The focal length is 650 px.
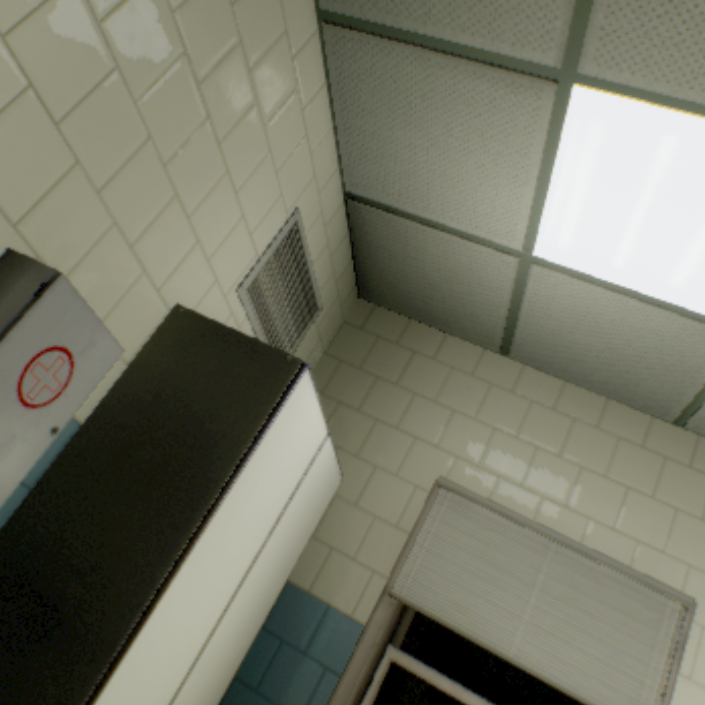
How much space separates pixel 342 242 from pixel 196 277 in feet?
4.31

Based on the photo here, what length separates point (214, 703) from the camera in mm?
2770

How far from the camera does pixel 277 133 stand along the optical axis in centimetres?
257

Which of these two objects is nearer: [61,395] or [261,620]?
[61,395]

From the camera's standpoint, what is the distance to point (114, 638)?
1.84m

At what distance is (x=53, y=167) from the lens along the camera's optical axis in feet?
5.53

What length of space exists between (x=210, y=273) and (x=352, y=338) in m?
1.64

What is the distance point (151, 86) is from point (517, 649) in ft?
9.38

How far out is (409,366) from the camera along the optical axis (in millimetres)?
3941

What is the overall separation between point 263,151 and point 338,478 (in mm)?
1556

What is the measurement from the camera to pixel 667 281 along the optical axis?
2.72m

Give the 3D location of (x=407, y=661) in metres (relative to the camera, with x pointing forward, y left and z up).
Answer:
(3.28, -0.27, -1.52)

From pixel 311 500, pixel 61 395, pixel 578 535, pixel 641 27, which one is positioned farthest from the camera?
pixel 578 535

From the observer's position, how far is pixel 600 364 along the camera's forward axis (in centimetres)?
346

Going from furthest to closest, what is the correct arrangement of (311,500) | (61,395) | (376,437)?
(376,437), (311,500), (61,395)

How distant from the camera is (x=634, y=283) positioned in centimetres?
283

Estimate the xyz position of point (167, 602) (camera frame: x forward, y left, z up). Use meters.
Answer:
(1.94, 0.54, -0.73)

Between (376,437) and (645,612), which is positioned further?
(376,437)

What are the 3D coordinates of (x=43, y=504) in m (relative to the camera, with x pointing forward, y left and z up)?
(2.05, 0.96, -0.47)

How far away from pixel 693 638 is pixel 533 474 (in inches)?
40.5

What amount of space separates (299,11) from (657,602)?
3.08 metres

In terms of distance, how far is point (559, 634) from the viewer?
3.14 m
